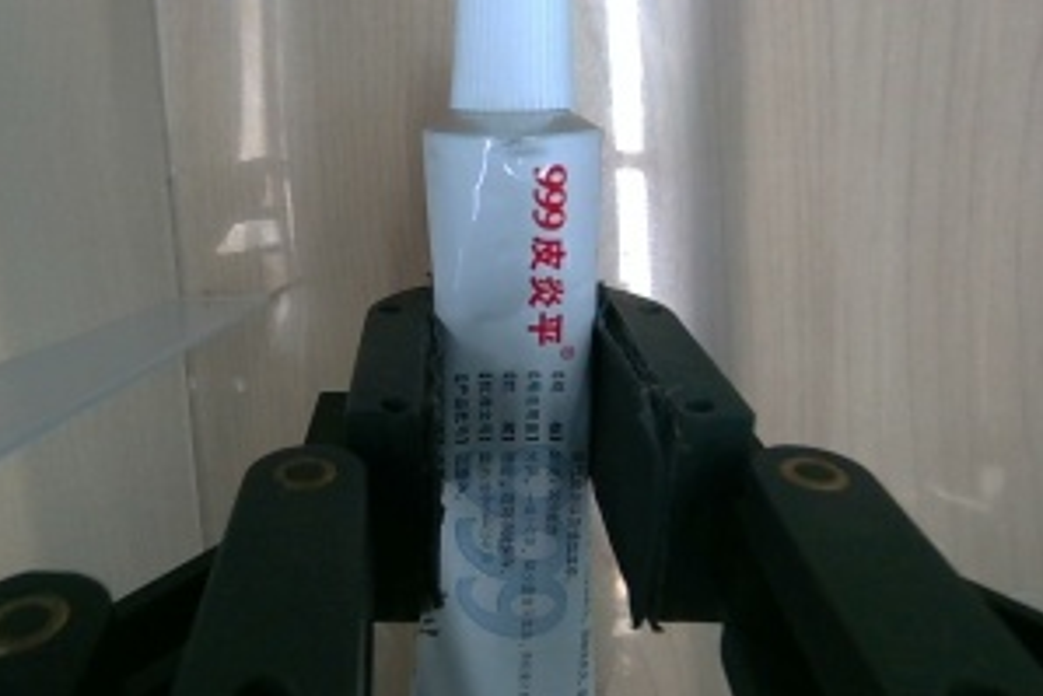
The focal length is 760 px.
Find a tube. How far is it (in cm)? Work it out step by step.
Pixel: (512, 152)
Opposite edges: (447, 343), (590, 345)
Apparent size = √((590 - 447)² + (345 - 343)²) = 143 px
Actual size ≈ 1.7 cm
Distance = focal length × actual size / apparent size = 760 × 1.7 / 143 = 9.0 cm
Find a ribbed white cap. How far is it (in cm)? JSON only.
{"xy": [512, 50], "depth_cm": 8.6}
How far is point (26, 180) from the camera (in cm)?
12.8
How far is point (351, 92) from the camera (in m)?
0.13
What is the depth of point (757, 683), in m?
0.07
